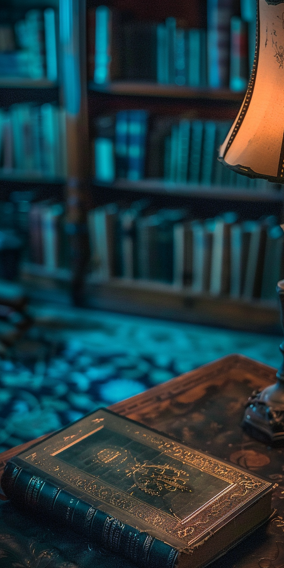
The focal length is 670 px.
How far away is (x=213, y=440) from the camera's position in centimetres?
115

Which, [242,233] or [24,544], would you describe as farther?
[242,233]

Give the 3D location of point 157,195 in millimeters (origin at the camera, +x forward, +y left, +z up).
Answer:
(3184, -76, 423)

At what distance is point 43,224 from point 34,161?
29cm

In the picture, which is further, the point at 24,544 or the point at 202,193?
the point at 202,193

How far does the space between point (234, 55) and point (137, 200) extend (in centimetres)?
83

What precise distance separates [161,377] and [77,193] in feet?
3.07

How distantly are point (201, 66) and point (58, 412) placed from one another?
4.89 ft

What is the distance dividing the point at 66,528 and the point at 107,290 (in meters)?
2.16

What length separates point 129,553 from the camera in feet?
2.77

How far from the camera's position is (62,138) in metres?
2.98

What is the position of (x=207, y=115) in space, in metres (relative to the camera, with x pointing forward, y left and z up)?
(3.07, -0.30, 0.77)

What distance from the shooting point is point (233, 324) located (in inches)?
114

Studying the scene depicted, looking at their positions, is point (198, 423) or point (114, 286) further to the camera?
point (114, 286)

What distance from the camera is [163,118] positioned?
2.99 metres

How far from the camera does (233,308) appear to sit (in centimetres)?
287

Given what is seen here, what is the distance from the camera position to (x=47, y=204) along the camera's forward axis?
10.3ft

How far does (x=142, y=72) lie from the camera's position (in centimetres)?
283

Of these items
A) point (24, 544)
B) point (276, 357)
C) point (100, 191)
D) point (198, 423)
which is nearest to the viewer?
point (24, 544)

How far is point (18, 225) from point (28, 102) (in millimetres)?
631

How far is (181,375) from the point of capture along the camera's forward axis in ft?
4.45

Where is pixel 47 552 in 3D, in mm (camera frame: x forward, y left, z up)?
(878, 125, -357)

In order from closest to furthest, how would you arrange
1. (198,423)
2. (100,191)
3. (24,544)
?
(24,544) < (198,423) < (100,191)
